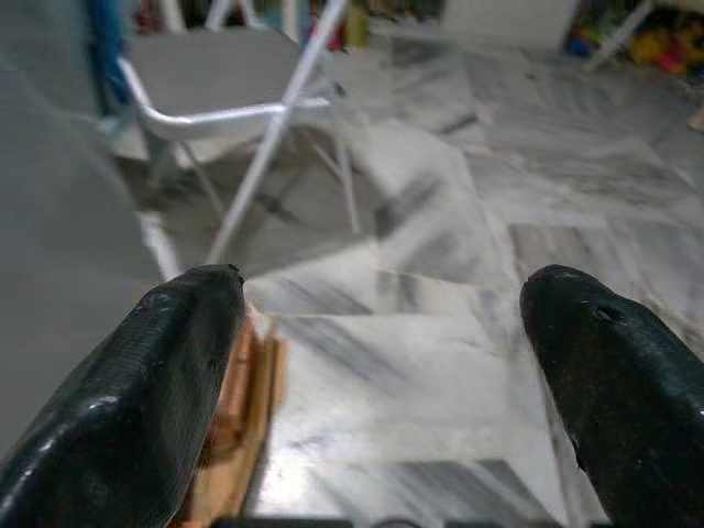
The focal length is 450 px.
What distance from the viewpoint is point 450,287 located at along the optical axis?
103.6 centimetres

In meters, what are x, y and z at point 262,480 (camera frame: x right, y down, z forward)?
(-0.156, 0.360, 0.741)

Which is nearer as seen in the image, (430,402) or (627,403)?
(627,403)

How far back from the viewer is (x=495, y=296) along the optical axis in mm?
1030

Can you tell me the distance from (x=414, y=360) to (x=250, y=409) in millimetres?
333

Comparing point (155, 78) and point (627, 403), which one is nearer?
point (627, 403)

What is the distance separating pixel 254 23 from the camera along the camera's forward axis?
100.3 cm

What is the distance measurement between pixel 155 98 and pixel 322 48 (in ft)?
0.977

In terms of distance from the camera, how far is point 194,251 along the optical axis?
104.1 cm

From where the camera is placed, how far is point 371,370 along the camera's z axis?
888 millimetres

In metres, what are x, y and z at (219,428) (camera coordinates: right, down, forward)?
(-0.217, 0.262, 0.709)

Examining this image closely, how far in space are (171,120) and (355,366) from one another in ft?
1.811

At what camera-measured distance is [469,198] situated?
4.136 feet

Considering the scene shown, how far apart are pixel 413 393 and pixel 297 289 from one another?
13.09 inches

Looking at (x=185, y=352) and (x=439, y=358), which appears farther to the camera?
(x=439, y=358)

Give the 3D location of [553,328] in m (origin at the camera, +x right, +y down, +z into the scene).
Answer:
(0.038, 0.013, 0.087)

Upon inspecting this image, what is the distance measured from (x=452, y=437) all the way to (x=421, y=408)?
74 mm

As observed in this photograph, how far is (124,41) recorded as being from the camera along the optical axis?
88.0 centimetres

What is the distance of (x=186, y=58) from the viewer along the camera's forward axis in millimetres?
862

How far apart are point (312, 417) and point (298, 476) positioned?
104 millimetres

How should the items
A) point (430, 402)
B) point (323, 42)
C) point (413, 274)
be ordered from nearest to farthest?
1. point (323, 42)
2. point (430, 402)
3. point (413, 274)

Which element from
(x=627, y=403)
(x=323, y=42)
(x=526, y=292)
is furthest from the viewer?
(x=323, y=42)

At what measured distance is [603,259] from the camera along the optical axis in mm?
1144
